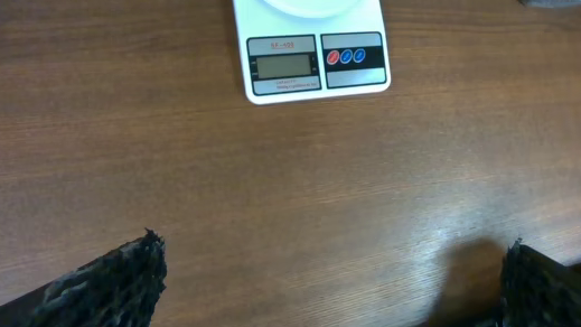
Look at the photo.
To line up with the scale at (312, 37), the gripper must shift left.
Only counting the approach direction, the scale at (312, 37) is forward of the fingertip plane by 30 centimetres.
